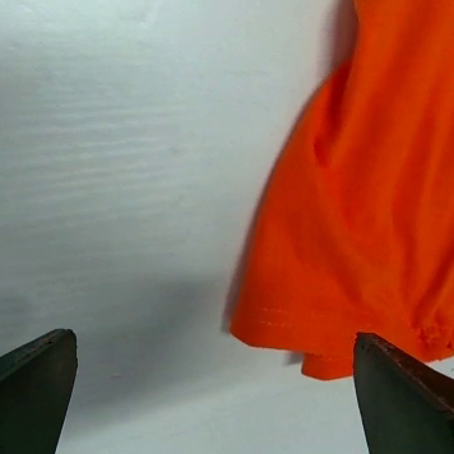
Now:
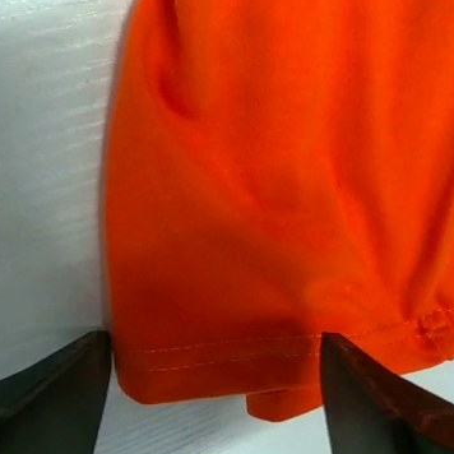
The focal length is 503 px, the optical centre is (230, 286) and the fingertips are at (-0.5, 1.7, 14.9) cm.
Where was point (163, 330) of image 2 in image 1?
[271, 299]
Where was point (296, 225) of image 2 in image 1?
[366, 245]
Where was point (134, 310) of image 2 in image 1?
[258, 282]
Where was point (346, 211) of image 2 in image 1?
[393, 244]
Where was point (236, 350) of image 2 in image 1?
[309, 323]
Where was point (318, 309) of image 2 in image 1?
[364, 306]
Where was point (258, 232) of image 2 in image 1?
[343, 245]
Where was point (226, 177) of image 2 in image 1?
[335, 207]
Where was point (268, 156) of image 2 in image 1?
[361, 198]
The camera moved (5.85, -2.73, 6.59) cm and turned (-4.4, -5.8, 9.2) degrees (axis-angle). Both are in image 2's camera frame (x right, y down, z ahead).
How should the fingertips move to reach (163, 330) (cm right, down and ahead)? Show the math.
In image 1: (271, 299)
Lens distortion: small
Without the rotation = (271, 299) rotated by (4.4, 5.8, -9.2) degrees = (321, 249)
Shift in x = 321 − 163 = 158 px
Pixels from centre = 321 − 230 = 91 px
Depth = (focal length × move right − pixels from centre × move ahead) / shift = (503 × 5.85 − 91 × 6.59) / 158 = (2942.55 − 599.69) / 158 = 2342.86 / 158 = 14.8 cm
Right of the camera = (x − centre x) × depth / focal length = (163 − 230) × 14.8 / 503 = -2.0 cm
Down from the camera = (y − centre y) × depth / focal length = (330 − 286) × 14.8 / 503 = 1.3 cm
From the fingertips = (right, down, depth) − fingertips = (-2.0, 1.3, 14.8) − (-0.5, 1.7, 14.9) = (-1.5, -0.4, -0.1) cm
Between the fingers? yes
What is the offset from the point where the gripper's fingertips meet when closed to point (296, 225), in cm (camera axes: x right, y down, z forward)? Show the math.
In image 1: (366, 245)
Lens distortion: small
Without the rotation = (366, 245) rotated by (4.4, 5.8, -9.2) degrees = (412, 177)
Shift in x = 412 − 296 = 116 px
Pixels from centre = 412 − 230 = 182 px
Depth = (focal length × move right − pixels from centre × move ahead) / shift = (503 × 5.85 − 182 × 6.59) / 116 = (2942.55 − 1199.38) / 116 = 1743.17 / 116 = 15.0 cm
Right of the camera = (x − centre x) × depth / focal length = (296 − 230) × 15.0 / 503 = 2.0 cm
Down from the camera = (y − centre y) × depth / focal length = (225 − 286) × 15.0 / 503 = -1.8 cm
From the fingertips = (right, down, depth) − fingertips = (2.0, -1.8, 15.0) − (-0.5, 1.7, 14.9) = (2.5, -3.5, 0.1) cm
Between the fingers? no
